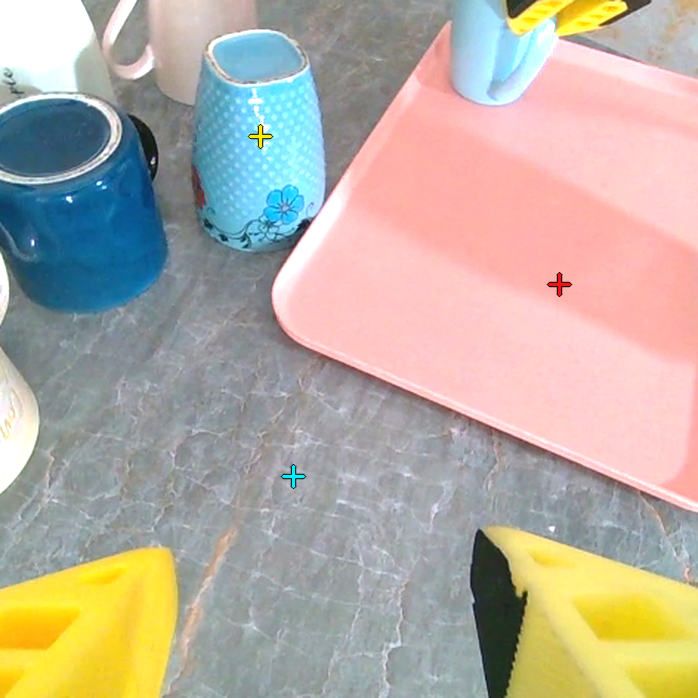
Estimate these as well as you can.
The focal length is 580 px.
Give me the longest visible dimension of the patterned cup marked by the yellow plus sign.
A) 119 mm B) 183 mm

A)

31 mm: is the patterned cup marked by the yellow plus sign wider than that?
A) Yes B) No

A)

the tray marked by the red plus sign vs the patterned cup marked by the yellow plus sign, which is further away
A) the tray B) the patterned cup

A)

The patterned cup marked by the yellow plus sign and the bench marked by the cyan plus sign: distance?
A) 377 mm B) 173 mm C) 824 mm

B)

